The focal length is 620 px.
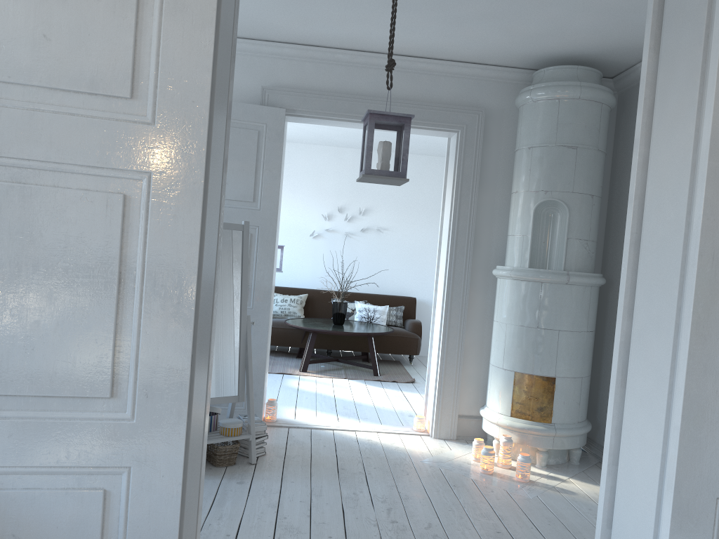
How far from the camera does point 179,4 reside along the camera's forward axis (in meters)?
1.49

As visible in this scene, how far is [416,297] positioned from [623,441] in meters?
6.82

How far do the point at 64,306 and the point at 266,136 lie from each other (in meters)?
3.20

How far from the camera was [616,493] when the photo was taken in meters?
1.97

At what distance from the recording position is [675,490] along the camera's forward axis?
5.37 ft

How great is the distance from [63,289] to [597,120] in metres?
3.74

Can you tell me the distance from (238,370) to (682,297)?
9.16ft

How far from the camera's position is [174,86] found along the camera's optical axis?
149 centimetres

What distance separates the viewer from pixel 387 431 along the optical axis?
478cm

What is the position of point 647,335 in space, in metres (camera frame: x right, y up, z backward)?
(0.85, -0.16, -1.84)

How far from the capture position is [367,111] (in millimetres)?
2944

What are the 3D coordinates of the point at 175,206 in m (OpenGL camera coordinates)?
(-0.45, 0.18, -1.51)

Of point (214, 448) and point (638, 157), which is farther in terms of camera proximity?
point (214, 448)

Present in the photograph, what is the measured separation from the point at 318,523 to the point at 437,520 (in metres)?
0.63

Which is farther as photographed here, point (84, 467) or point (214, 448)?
point (214, 448)

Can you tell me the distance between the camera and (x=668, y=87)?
6.03ft

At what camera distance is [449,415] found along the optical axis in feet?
15.5

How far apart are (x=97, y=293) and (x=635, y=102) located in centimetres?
421

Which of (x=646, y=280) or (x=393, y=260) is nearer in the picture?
(x=646, y=280)

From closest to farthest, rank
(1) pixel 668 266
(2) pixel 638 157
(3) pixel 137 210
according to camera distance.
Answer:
(3) pixel 137 210, (1) pixel 668 266, (2) pixel 638 157

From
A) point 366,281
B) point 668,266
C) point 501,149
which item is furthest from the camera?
point 366,281

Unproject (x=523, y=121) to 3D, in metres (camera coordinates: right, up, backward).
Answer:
(1.16, 1.12, -4.39)

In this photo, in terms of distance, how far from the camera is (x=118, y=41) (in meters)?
1.46
